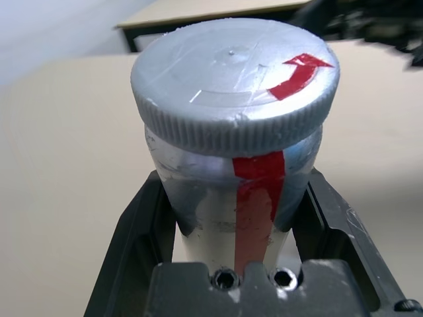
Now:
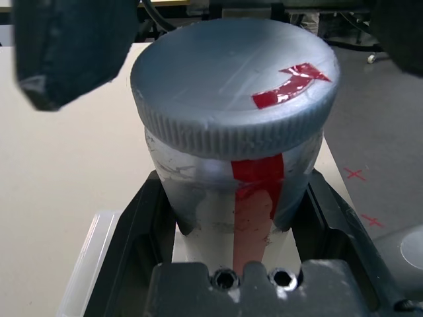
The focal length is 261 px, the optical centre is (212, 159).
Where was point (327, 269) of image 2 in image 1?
on the gripper
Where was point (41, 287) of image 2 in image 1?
hidden
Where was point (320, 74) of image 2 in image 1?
moved
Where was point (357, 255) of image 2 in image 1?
on the gripper
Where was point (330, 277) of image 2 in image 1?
on the gripper
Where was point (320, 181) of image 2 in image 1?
on the gripper
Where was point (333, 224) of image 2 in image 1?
on the gripper
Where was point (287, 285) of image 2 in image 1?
on the gripper
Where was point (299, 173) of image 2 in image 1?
on the gripper
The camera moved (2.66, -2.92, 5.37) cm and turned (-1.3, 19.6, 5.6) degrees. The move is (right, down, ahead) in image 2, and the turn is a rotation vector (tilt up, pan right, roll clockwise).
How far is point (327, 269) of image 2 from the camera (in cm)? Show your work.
Same point in image 1: it moves with the camera, so can't triangulate
Depth by eye ≈ 6.8 cm
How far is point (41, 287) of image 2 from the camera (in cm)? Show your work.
Same point in image 1: hidden, so can't triangulate
Depth by eye ≈ 22.6 cm
